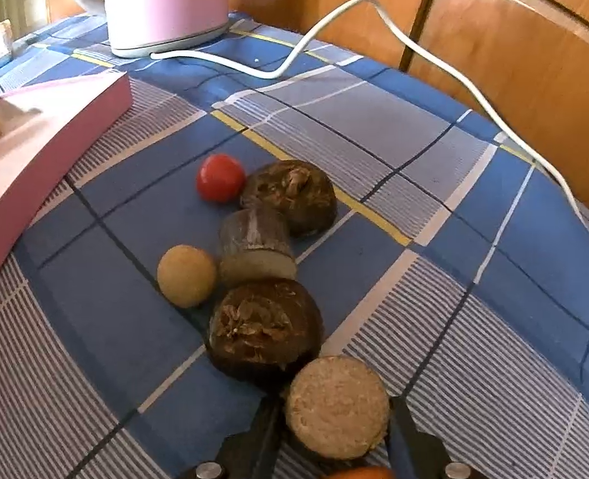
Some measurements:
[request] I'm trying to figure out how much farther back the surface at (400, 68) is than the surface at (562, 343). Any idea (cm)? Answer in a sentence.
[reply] Relative to the surface at (562, 343), the surface at (400, 68) is further back by 20.1 cm.
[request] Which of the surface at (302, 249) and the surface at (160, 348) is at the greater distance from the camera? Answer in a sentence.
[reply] Of the surface at (302, 249) and the surface at (160, 348), the more distant from the viewpoint is the surface at (302, 249).
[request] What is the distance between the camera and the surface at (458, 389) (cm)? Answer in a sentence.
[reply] By my estimate, the surface at (458, 389) is 12.9 cm from the camera.
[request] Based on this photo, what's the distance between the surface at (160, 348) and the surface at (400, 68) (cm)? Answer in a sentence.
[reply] The distance separating the surface at (160, 348) and the surface at (400, 68) is roughly 37.4 cm.
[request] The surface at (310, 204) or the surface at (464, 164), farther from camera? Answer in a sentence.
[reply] Between the surface at (464, 164) and the surface at (310, 204), the one that lies farther from the camera is the surface at (464, 164).
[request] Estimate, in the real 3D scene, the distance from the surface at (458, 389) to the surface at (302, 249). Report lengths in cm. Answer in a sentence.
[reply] Going straight from the surface at (458, 389) to the surface at (302, 249) covers 10.0 cm.
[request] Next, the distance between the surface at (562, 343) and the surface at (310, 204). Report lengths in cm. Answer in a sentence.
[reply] A string stretched from the surface at (562, 343) to the surface at (310, 204) would measure 16.7 cm.
